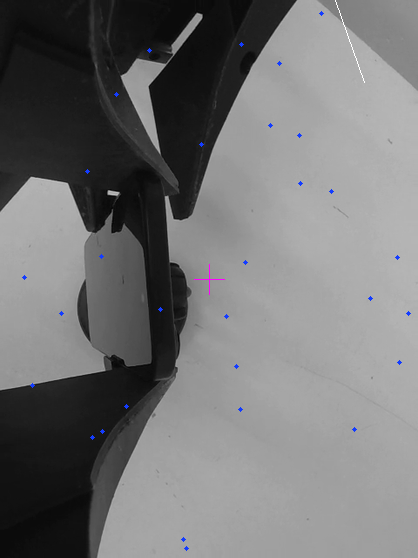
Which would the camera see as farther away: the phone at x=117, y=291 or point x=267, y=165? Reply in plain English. Checking the phone at x=117, y=291 against point x=267, y=165, the farther from the camera turns out to be point x=267, y=165.
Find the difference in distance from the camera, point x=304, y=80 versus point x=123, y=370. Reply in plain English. Point x=304, y=80 sits deeper in the scene than point x=123, y=370, by 31.3 centimeters.
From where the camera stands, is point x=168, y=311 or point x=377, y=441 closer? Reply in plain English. Of point x=168, y=311 and point x=377, y=441, nearest the camera position is point x=168, y=311.
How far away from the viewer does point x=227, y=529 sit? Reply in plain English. Seen from the camera, point x=227, y=529 lies at a depth of 36.5 centimeters.
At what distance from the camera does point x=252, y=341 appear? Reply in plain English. The photo places point x=252, y=341 at a depth of 39.6 centimeters.
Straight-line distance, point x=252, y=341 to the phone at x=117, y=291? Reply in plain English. Straight-line distance, point x=252, y=341 to the phone at x=117, y=291: 27.3 centimeters.
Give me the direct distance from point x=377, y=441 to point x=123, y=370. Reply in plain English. Taking depth into account, point x=377, y=441 and point x=123, y=370 are 41.1 centimeters apart.
